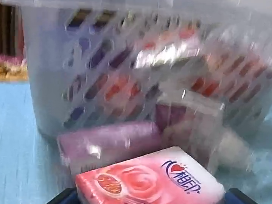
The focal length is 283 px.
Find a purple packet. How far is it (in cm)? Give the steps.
Pixel: (110, 140)
Endpoints: (60, 157), (158, 127)
Span in the image = sqrt((158 - 60)**2 + (157 - 127)**2) = 102 px
Real span ~ 6.7 cm
Depth = focal length * real span / span in the image = 283 * 6.7 / 102 = 18.6 cm
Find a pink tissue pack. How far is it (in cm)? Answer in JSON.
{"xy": [149, 203], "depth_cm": 13.0}
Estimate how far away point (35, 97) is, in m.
0.217
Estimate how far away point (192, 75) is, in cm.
23.1
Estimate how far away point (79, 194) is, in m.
0.139
